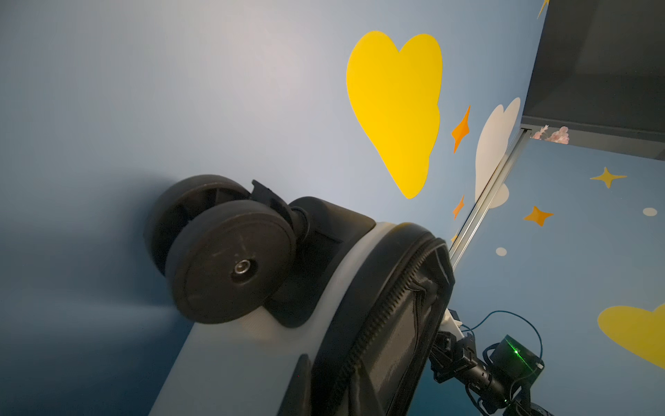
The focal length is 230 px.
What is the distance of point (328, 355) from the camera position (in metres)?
0.08

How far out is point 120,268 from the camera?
13.2 centimetres

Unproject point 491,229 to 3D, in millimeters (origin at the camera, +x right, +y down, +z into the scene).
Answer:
(516, 36, 737)

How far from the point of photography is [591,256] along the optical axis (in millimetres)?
611

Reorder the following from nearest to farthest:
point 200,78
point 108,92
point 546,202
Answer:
point 108,92 < point 200,78 < point 546,202

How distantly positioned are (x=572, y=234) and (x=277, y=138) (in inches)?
33.80

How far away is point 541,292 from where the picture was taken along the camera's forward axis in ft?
2.10

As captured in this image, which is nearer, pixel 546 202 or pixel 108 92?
pixel 108 92

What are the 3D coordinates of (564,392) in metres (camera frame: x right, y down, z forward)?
(0.578, 0.401, 0.568)

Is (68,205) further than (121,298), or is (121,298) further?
(121,298)

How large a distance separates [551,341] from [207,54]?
35.08 inches

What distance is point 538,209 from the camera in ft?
2.27

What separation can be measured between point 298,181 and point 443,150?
11.69 inches

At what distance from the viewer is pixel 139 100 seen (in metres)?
0.11

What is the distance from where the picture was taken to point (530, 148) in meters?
0.74

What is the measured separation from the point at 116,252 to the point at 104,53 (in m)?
0.09

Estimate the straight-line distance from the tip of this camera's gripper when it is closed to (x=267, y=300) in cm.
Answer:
4.0

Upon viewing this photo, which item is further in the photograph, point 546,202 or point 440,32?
point 546,202

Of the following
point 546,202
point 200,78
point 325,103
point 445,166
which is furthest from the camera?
point 546,202

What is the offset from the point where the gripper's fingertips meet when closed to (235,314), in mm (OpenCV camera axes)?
(-42, -9, 13)

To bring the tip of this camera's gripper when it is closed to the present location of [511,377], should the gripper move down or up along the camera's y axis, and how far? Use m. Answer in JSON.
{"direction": "down", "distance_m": 0.219}

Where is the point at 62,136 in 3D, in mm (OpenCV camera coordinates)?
(-114, -33, 100)

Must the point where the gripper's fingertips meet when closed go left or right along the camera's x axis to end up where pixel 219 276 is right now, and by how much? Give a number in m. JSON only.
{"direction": "left", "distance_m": 0.044}

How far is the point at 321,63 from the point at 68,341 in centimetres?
22.5

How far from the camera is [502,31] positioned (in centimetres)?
36.8

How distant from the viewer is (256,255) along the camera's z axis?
0.10 metres

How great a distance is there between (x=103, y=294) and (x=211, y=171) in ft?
0.29
